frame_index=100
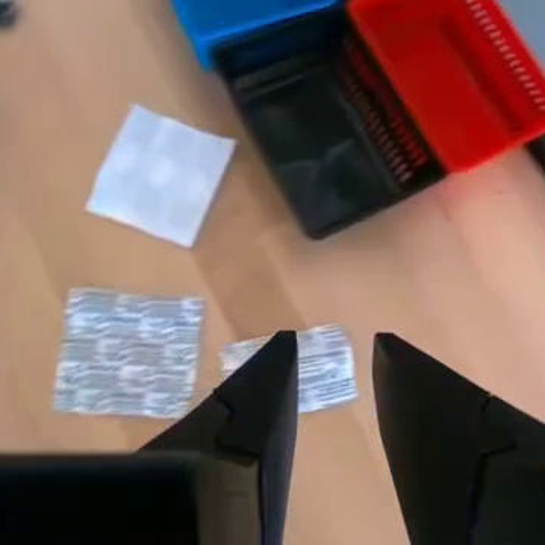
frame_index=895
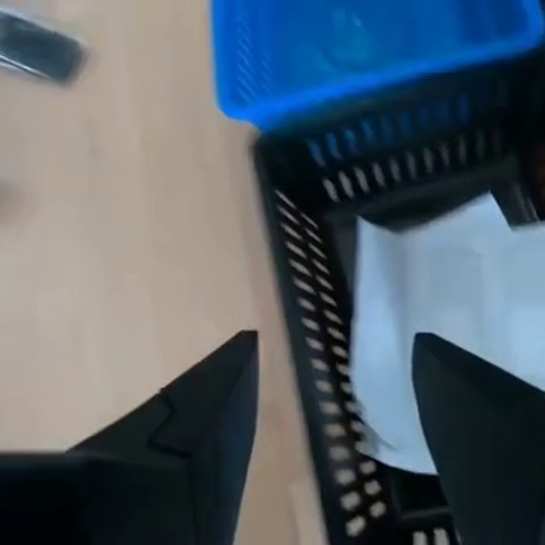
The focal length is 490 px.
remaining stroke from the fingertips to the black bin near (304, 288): 0.065 m.
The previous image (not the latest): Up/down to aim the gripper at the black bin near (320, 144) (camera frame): Up.
